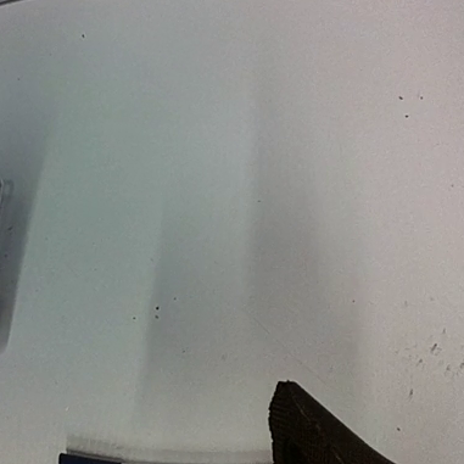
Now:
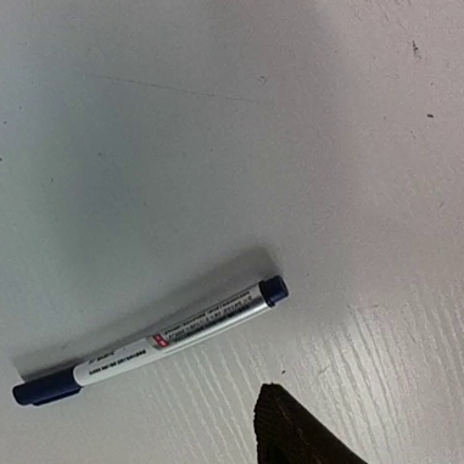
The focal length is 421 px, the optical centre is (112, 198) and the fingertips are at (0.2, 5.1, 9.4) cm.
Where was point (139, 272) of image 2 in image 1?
[205, 431]
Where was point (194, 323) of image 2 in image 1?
out of view
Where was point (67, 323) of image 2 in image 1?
[131, 435]
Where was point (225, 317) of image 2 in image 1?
out of view
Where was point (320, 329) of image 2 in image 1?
out of view
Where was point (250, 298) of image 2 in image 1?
out of view
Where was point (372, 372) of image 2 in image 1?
out of view
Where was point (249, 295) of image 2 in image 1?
out of view
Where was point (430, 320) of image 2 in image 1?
out of view
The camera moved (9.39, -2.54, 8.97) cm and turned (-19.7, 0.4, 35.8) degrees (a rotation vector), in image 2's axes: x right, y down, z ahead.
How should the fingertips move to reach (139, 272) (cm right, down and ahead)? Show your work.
In image 1: (205, 431)
Lens distortion: too large to triangulate
Depth: about 16.9 cm
Right of the camera = (x - centre x) * depth / focal length = (139 - 112) * 16.9 / 421 = 1.1 cm
Down from the camera = (y - centre y) * depth / focal length = (272 - 198) * 16.9 / 421 = 3.0 cm
From the fingertips = (right, down, depth) - fingertips = (1.1, 3.0, 16.9) - (0.2, 5.1, 9.4) = (0.9, -2.1, 7.5) cm
Between the fingers? no
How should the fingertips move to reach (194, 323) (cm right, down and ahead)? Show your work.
In image 1: out of view, so can't triangulate
Depth: about 15.5 cm
Right of the camera: about 3.1 cm
Down from the camera: about 4.8 cm
From the fingertips = (right, down, depth) - fingertips = (3.1, 4.8, 15.5) - (0.2, 5.1, 9.4) = (2.9, -0.3, 6.1) cm
Between the fingers? no
